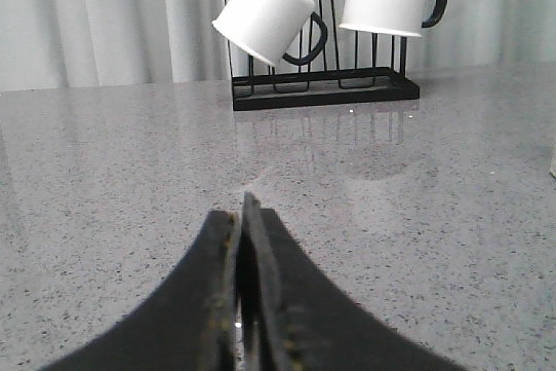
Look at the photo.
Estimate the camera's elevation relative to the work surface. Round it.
17 cm
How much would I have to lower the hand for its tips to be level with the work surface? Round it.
10 cm
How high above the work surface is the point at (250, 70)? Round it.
3 cm
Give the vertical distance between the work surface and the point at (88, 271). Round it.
0 cm
